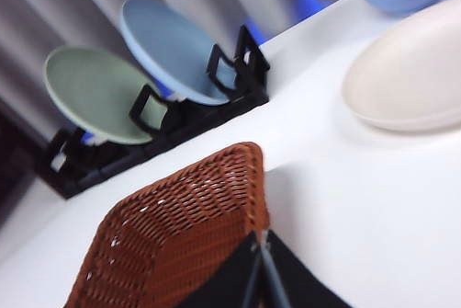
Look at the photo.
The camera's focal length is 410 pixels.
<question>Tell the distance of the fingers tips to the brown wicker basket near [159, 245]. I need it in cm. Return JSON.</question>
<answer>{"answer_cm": 34.2}</answer>
